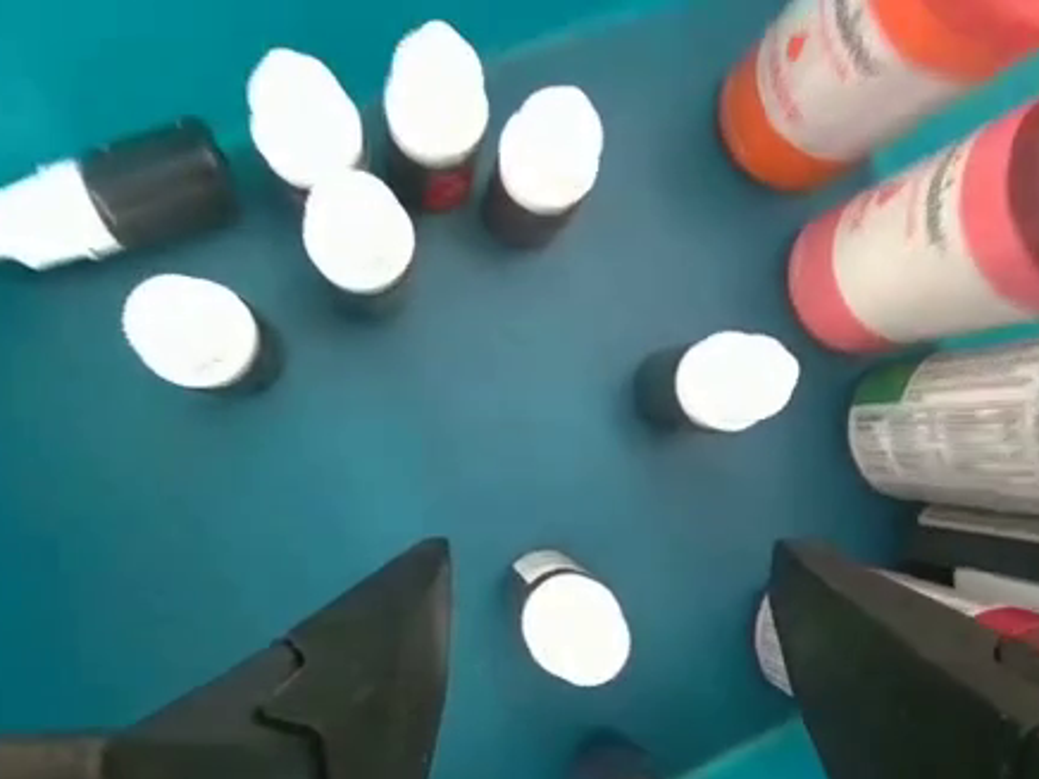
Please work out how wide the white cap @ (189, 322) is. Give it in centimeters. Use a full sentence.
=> Measured across, the white cap @ (189, 322) comes to 2.0 cm.
